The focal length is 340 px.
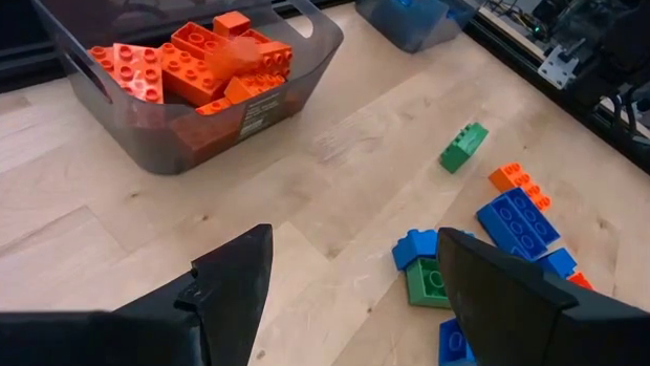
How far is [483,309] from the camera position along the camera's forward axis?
0.080m

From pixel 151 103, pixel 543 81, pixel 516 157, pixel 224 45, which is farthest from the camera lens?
pixel 543 81

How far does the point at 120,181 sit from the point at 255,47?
158mm

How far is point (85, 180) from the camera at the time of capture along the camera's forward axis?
234 millimetres

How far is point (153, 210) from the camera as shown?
0.239 metres

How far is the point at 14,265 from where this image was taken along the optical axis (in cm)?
19.2

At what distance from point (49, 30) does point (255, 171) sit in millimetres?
162

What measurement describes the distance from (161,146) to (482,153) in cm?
36.1

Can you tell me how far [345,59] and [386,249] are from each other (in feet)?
0.856

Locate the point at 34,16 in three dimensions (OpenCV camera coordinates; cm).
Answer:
(-24.6, -14.1, 28.6)

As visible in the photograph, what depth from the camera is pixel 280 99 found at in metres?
0.287

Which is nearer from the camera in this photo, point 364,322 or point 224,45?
point 364,322

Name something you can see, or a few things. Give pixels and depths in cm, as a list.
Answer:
- grey bin (196, 142): 24.2 cm

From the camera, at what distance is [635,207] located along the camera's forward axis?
1.559 feet

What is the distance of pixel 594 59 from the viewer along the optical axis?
21.11 inches

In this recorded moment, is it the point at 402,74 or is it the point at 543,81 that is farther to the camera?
the point at 543,81

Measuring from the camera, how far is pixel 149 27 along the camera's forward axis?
303mm

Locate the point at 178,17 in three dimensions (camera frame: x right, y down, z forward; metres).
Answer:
(-0.137, -0.155, 0.317)
